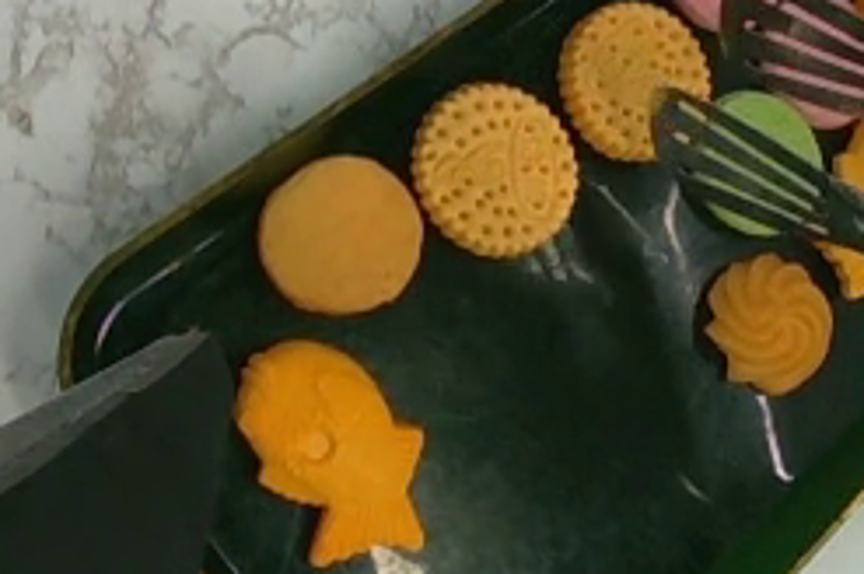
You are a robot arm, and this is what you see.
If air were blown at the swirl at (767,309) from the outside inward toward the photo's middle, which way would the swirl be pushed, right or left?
left

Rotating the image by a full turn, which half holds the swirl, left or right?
right

